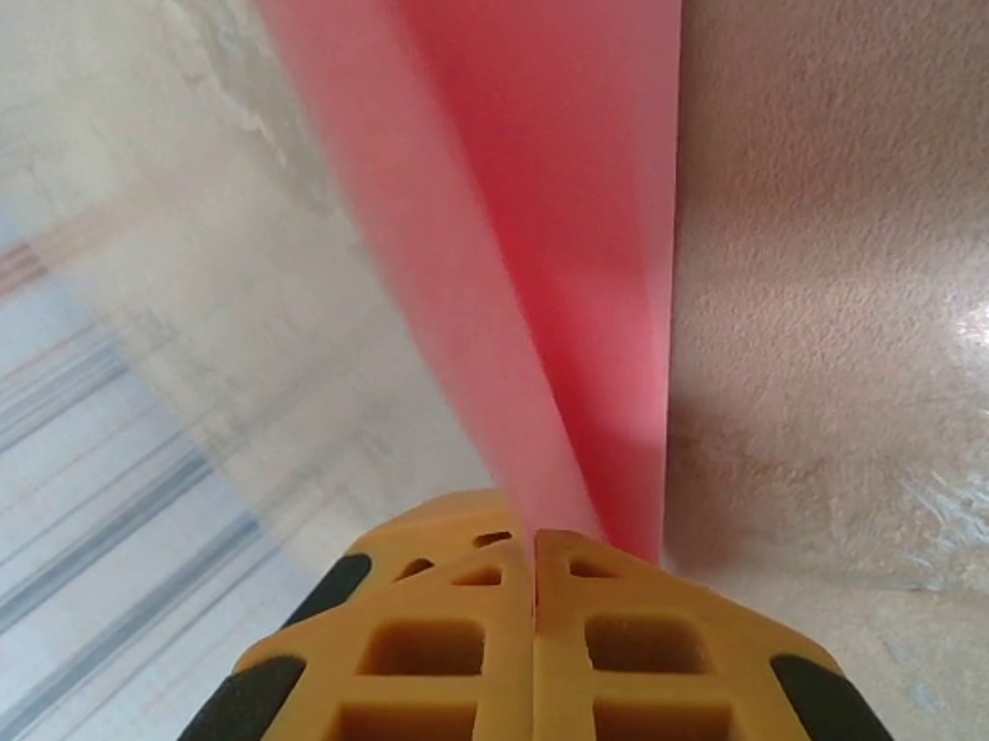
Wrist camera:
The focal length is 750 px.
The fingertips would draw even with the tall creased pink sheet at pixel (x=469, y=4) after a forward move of 58 millimetres.
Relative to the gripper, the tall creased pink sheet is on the left.
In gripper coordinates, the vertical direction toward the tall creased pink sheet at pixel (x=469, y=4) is up.
